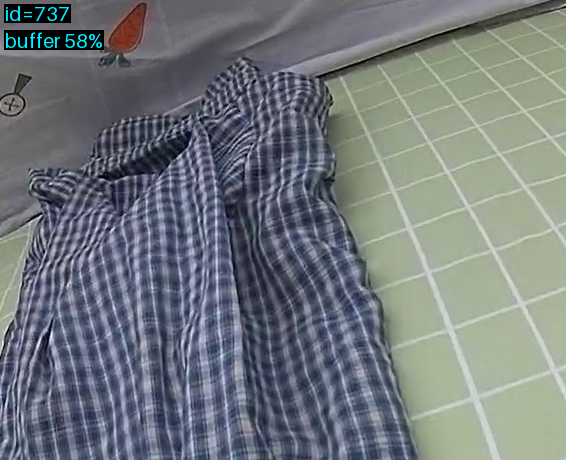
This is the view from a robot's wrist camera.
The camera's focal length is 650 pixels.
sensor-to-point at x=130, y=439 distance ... 11.9 inches
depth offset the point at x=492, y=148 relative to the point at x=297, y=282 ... 2.5 inches
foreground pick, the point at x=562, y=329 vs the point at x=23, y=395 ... the point at x=562, y=329
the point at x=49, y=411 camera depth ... 12.3 inches
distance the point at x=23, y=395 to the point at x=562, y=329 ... 11.4 inches
